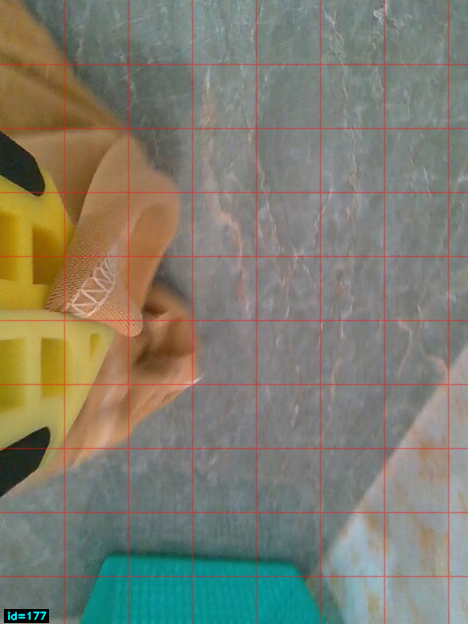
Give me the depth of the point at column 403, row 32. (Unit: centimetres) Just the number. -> 24.7
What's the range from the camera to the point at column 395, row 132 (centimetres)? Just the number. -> 27.8
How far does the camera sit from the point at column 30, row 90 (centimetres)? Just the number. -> 22.6
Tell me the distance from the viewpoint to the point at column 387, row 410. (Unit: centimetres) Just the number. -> 42.7
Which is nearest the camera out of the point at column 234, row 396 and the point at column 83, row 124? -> point at column 83, row 124
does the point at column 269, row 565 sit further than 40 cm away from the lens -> yes
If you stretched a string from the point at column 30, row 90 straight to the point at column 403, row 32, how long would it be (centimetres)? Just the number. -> 23.8
